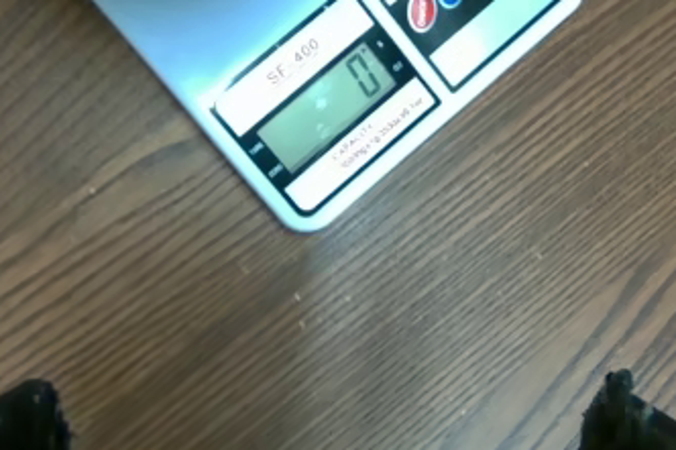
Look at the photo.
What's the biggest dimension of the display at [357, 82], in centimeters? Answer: 5.2
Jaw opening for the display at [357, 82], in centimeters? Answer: 2.0
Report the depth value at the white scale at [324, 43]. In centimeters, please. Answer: 23.9
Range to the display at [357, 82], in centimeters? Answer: 24.2
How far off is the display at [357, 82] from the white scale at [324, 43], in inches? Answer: 0.7
